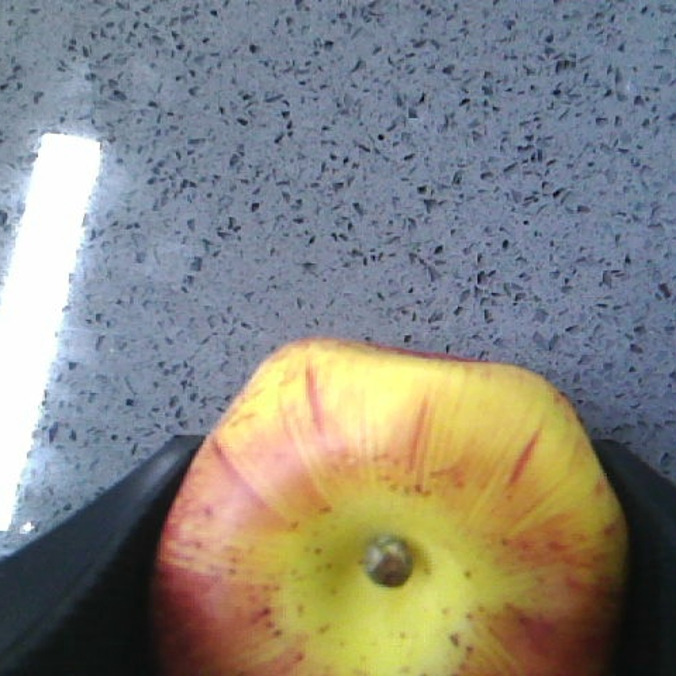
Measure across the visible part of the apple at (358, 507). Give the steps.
True span ≈ 5.9 cm
Edge pixels: (172, 507), (618, 507)
Span in the image = 618 − 172 = 446 px
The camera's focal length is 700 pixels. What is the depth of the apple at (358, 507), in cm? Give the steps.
Depth = focal length × true span / span in the image = 700 × 5.9 / 446 = 9.3 cm
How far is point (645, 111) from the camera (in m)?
0.155
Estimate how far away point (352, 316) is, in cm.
15.9
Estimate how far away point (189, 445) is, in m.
0.106
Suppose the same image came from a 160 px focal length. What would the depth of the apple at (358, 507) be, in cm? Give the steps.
Depth = focal length × true span / span in the image = 160 × 5.9 / 446 = 2.1 cm
